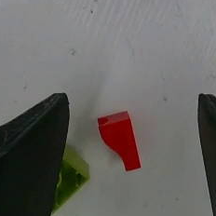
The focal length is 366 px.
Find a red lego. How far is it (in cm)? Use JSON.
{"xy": [119, 140], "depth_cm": 21.3}
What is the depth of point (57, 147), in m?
0.131
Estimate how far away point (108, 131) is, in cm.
21.1
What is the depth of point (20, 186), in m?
0.094
